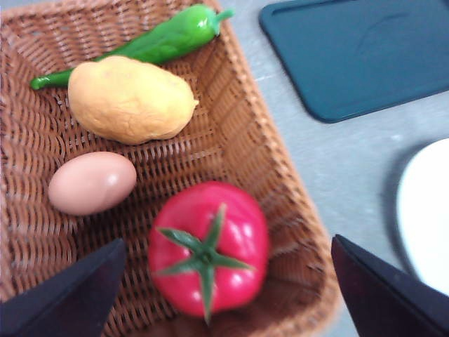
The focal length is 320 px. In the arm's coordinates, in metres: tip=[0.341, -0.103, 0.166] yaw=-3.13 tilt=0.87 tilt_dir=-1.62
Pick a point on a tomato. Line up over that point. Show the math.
Tomato: pixel (208, 248)
Where the gripper would land: (224, 277)
Error right in the image ≈ -0.010 m
Error up in the image ≈ 0.015 m
Image right, in the arm's axes = (cos(yaw), sin(yaw)) = (cos(-3.13), sin(-3.13)) = (-1.000, -0.012)
Image up, in the arm's axes = (-sin(yaw), cos(yaw)) = (0.012, -1.000)
Move = error right · image right + error up · image up = -0.010 · (-1.000, -0.012) + 0.015 · (0.012, -1.000) = (0.010, -0.015) m
New position = tip + move = (0.341, -0.103) + (0.010, -0.015) = (0.351, -0.118) m
Length of the move = √(0.010² + (-0.015)²) = 0.018 m
Lined up before moving (within 0.02 m)? 0.018 < 0.02, so yes
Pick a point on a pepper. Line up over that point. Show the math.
Pepper: pixel (154, 43)
Where the gripper would land: (224, 277)
Error right in the image ≈ -0.060 m
Error up in the image ≈ 0.195 m
Image right, in the arm's axes = (cos(yaw), sin(yaw)) = (cos(-3.13), sin(-3.13)) = (-1.000, -0.012)
Image up, in the arm's axes = (-sin(yaw), cos(yaw)) = (0.012, -1.000)
Move = error right · image right + error up · image up = -0.060 · (-1.000, -0.012) + 0.195 · (0.012, -1.000) = (0.062, -0.194) m
New position = tip + move = (0.341, -0.103) + (0.062, -0.194) = (0.403, -0.297) m
Length of the move = √(0.062² + (-0.194)²) = 0.204 m
Lined up before moving (within 0.02 m)? 0.204 ≥ 0.02, so no
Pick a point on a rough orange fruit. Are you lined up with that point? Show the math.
Rough orange fruit: pixel (131, 100)
Where the gripper would land: (224, 277)
Error right in the image ≈ -0.068 m
Error up in the image ≈ 0.123 m
Image right, in the arm's axes = (cos(yaw), sin(yaw)) = (cos(-3.13), sin(-3.13)) = (-1.000, -0.012)
Image up, in the arm's axes = (-sin(yaw), cos(yaw)) = (0.012, -1.000)
Move = error right · image right + error up · image up = -0.068 · (-1.000, -0.012) + 0.123 · (0.012, -1.000) = (0.069, -0.122) m
New position = tip + move = (0.341, -0.103) + (0.069, -0.122) = (0.410, -0.225) m
Length of the move = √(0.069² + (-0.122)²) = 0.140 m
Lined up (within 0.02 m)? 0.140 ≥ 0.02, so no
